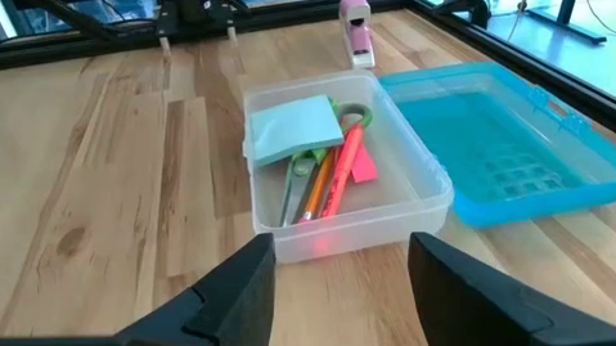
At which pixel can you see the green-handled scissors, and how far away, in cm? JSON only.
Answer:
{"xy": [300, 170], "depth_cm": 34.3}

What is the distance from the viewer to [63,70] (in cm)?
61.6

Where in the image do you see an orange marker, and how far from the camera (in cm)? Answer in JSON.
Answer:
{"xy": [338, 174], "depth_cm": 33.2}

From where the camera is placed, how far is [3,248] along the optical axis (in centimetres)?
31.4

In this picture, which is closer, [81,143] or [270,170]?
[270,170]

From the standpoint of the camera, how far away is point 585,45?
2669mm

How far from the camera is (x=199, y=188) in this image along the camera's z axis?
357 millimetres

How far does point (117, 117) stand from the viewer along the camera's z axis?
475 millimetres

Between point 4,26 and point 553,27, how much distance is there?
3.268m

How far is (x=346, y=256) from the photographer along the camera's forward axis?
0.284 m

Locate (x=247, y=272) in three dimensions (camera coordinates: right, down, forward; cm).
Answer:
(-1.2, 1.9, 8.1)

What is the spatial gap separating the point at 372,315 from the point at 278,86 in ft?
0.858

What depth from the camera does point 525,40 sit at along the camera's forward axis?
9.269 ft

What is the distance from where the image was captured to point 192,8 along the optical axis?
66.0 cm

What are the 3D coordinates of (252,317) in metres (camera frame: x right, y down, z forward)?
(-0.010, 0.027, 0.078)

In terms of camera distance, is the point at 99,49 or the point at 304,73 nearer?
the point at 304,73

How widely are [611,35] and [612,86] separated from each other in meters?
0.790

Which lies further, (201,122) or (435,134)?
(201,122)

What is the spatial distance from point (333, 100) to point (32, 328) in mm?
302
